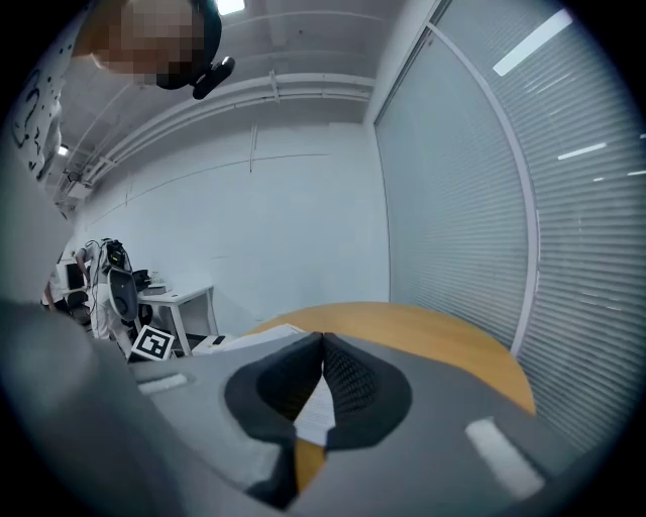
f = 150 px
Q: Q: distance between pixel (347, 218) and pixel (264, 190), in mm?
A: 957 mm
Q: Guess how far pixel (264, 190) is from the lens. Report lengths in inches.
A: 60.0 in
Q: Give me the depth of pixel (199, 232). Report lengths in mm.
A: 1498 mm
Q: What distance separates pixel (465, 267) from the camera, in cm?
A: 56.1 cm
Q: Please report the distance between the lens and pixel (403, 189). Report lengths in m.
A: 1.026 m
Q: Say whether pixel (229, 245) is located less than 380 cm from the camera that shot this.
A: yes
